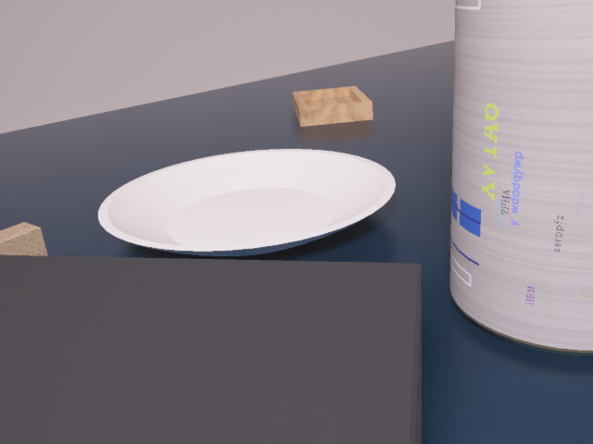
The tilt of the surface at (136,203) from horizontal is 30 deg.
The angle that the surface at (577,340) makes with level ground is 90 deg.
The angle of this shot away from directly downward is 68 deg.
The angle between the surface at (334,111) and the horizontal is 89 deg.
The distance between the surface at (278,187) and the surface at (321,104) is 22.0 cm.
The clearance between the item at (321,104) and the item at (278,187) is 13.2 cm.
